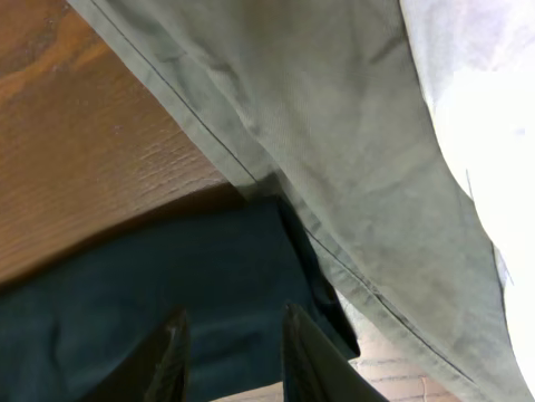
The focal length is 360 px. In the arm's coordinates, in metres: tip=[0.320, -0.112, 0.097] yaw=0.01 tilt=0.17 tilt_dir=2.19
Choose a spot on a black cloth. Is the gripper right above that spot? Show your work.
Black cloth: pixel (30, 346)
Spot straight below the gripper: (256, 209)
Gap right in the image: about -0.154 m
Gap up in the image: about -0.108 m
Image right, in the arm's axes = (cos(yaw), sin(yaw)) = (cos(0.01), sin(0.01)) = (1.000, 0.010)
Image up, in the arm's axes = (-sin(yaw), cos(yaw)) = (-0.010, 1.000)
Move = gap right * image right + gap up * image up = -0.154 * (1.000, 0.010) + (-0.108) * (-0.010, 1.000) = (-0.153, -0.110) m
New position = tip + move = (0.320, -0.112) + (-0.153, -0.110) = (0.167, -0.222) m
Distance to move = sqrt((-0.153)^2 + (-0.110)^2) = 0.188 m
Lined up (within 0.02 m)? 0.188 >= 0.02, so no
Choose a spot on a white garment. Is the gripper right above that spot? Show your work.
White garment: pixel (505, 50)
Spot straight below the gripper: (256, 209)
Gap right in the image: about 0.101 m
Gap up in the image: about 0.077 m
Image right, in the arm's axes = (cos(yaw), sin(yaw)) = (cos(0.01), sin(0.01)) = (1.000, 0.010)
Image up, in the arm's axes = (-sin(yaw), cos(yaw)) = (-0.010, 1.000)
Move = gap right * image right + gap up * image up = 0.101 * (1.000, 0.010) + 0.077 * (-0.010, 1.000) = (0.100, 0.078) m
New position = tip + move = (0.320, -0.112) + (0.100, 0.078) = (0.420, -0.034) m
Distance to move = sqrt(0.100^2 + 0.078^2) = 0.127 m
Lined up (within 0.02 m)? 0.127 >= 0.02, so no
